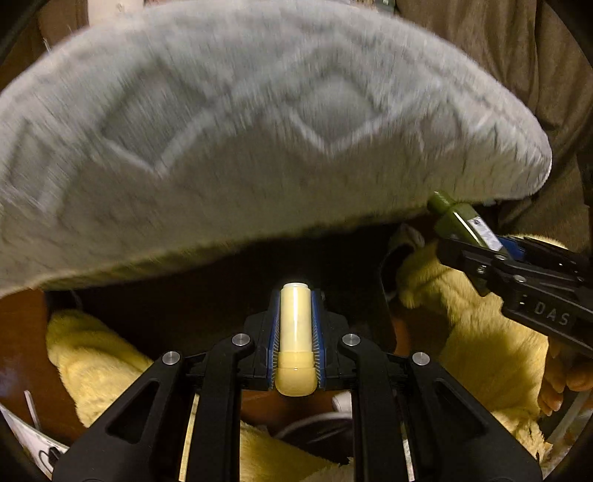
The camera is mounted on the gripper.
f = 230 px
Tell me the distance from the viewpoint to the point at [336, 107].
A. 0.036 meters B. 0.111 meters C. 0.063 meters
B.
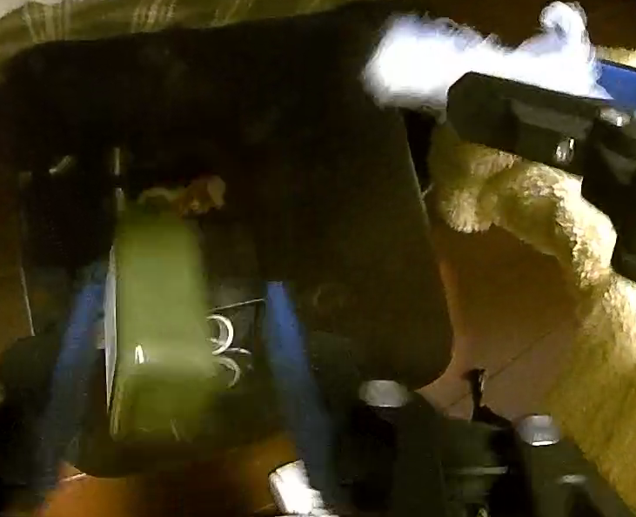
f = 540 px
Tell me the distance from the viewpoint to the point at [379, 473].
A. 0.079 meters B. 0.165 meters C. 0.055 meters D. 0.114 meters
A.
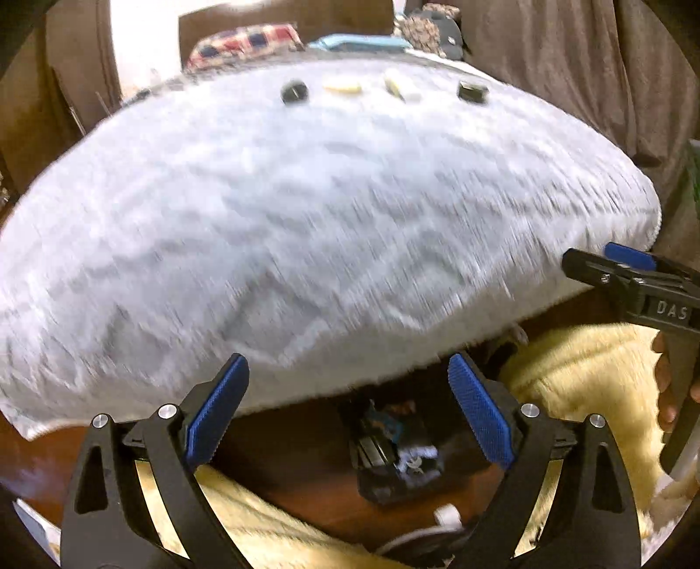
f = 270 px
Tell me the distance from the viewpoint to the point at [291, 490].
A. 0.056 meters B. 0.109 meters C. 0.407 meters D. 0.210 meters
C.
